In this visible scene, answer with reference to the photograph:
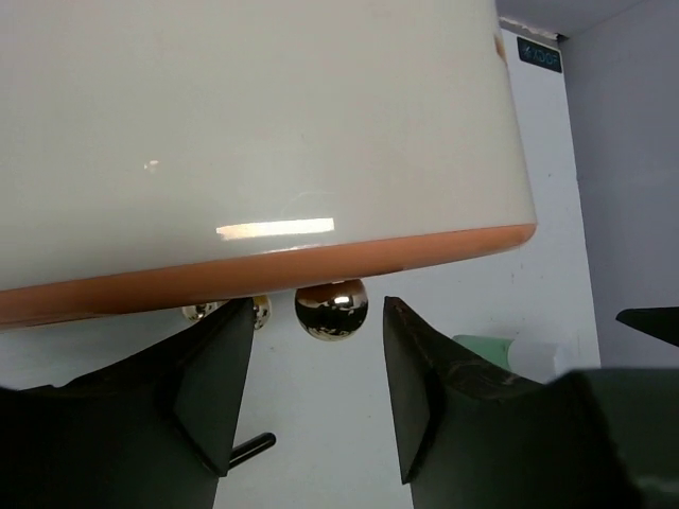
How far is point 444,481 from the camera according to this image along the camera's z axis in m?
0.07

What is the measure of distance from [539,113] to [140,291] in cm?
64.1

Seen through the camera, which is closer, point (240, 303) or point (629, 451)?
point (629, 451)

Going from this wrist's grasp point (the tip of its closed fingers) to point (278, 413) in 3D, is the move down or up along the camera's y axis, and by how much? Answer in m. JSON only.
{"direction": "down", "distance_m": 0.109}

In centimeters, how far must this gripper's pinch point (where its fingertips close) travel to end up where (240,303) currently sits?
3.0

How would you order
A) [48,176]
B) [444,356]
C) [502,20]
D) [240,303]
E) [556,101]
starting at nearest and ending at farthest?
[48,176]
[444,356]
[240,303]
[502,20]
[556,101]

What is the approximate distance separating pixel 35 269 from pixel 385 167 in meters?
0.06

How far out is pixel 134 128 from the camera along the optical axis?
0.06m

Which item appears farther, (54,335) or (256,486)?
(256,486)

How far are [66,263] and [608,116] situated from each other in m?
0.76

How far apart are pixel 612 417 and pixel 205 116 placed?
0.216 feet

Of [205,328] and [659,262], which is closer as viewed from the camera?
[205,328]

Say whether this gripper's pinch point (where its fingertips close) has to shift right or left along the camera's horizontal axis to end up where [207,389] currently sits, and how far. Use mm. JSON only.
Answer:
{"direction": "left", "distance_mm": 23}

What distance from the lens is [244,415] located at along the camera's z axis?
32.4 cm

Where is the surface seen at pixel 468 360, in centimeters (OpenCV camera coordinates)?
(2.9, 2.1, 8.8)

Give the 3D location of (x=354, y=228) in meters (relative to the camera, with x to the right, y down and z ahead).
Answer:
(0.004, -0.006, 0.079)

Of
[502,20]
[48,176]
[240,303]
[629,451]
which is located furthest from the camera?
[502,20]

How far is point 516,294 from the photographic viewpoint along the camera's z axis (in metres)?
0.52

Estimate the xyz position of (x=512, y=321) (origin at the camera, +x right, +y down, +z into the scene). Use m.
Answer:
(0.223, 0.078, 0.510)

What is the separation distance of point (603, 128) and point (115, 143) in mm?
746

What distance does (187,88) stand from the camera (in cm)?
6.8

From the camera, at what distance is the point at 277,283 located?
0.08 meters

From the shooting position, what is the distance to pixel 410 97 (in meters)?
0.09

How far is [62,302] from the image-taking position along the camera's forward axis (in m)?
0.07

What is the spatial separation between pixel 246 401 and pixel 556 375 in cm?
26.0

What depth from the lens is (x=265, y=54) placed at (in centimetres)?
7.4

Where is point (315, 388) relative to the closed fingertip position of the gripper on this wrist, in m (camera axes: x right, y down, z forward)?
(-0.008, 0.095, 0.209)
